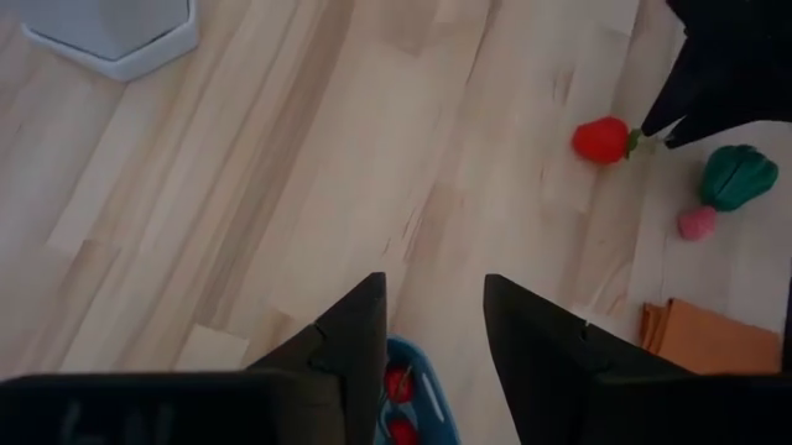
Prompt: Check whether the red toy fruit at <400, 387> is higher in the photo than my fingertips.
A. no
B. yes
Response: A.

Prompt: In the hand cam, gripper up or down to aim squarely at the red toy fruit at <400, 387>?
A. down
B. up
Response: A.

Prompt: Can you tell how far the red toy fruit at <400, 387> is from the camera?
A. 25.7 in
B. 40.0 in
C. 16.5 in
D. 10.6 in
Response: D.

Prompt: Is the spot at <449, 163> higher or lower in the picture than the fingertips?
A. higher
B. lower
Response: A.

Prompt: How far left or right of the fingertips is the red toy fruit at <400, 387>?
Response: Left 0.4 in

